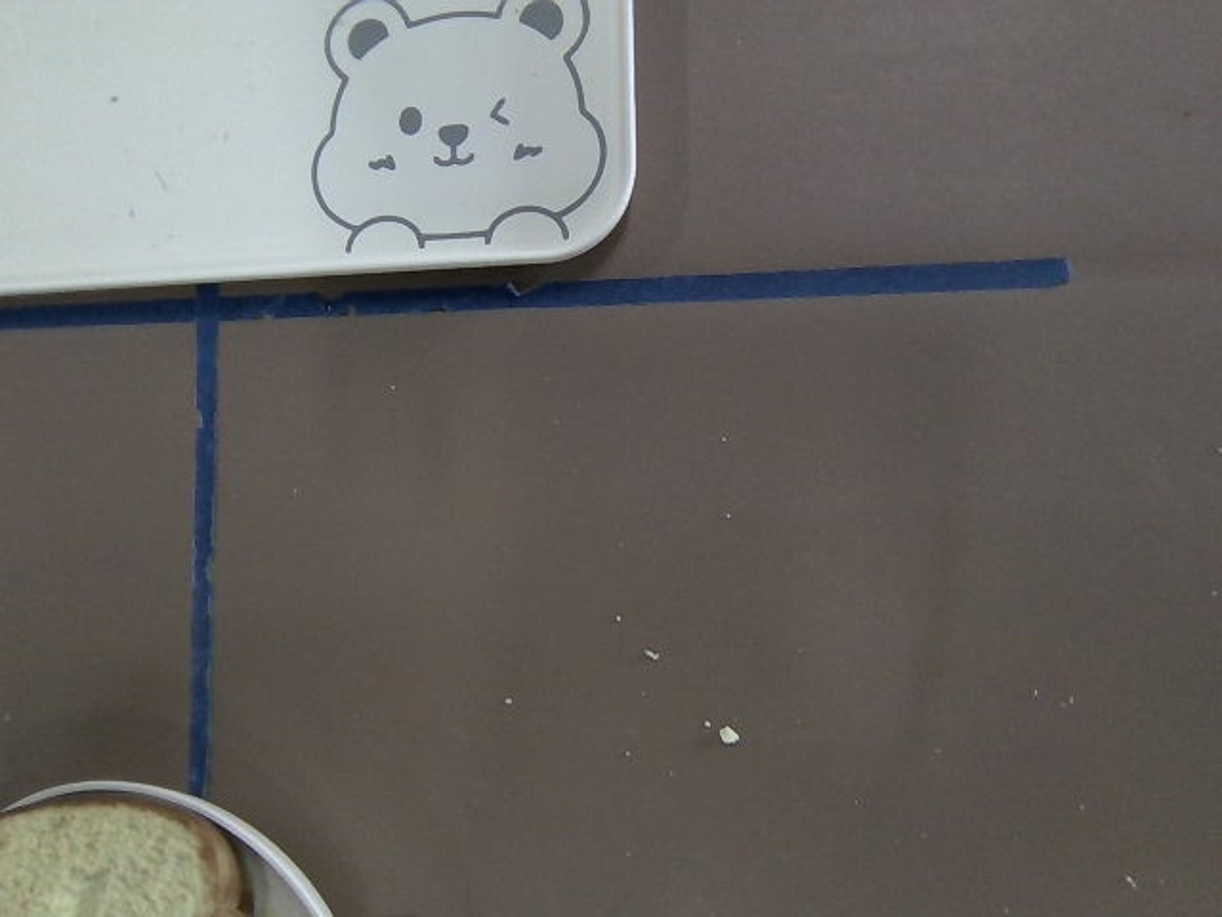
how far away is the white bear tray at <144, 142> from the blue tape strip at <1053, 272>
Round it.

0.36 meters or so.

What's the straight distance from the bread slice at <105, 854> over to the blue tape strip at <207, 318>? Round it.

It's about 0.20 meters.

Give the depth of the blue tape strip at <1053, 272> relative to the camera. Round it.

0.30 meters or so.

